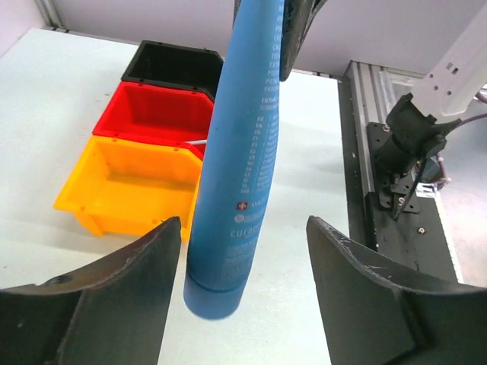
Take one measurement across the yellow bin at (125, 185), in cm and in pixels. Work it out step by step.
Actual size: about 12.6 cm
Edges: (121, 232), (134, 142)
Size in pixels = sqrt((134 - 121)^2 + (232 - 142)^2) = 91 px
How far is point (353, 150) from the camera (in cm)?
57.4
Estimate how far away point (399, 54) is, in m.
0.689
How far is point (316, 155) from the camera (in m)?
0.549
